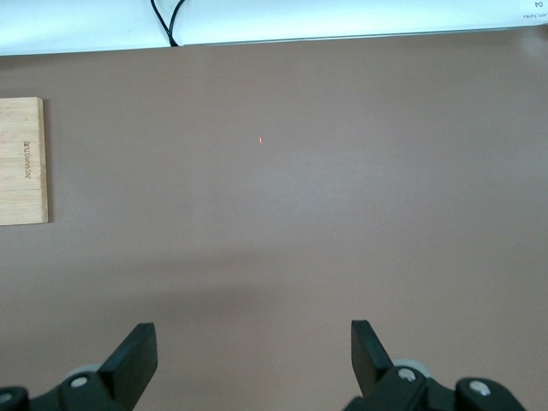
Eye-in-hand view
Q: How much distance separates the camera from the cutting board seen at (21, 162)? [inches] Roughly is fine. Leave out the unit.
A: 24
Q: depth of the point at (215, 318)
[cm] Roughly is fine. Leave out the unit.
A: 63
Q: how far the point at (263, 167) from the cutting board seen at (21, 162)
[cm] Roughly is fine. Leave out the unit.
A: 45
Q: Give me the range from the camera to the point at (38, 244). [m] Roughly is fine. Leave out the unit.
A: 0.63
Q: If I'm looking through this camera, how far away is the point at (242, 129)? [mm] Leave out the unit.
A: 644
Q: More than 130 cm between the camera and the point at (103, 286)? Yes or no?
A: no
